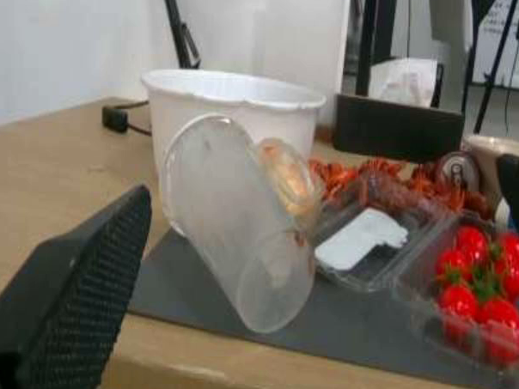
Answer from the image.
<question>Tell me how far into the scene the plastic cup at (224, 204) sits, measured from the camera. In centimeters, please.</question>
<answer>27.8cm.</answer>
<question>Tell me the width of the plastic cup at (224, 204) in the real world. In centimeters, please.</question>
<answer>6.5cm.</answer>
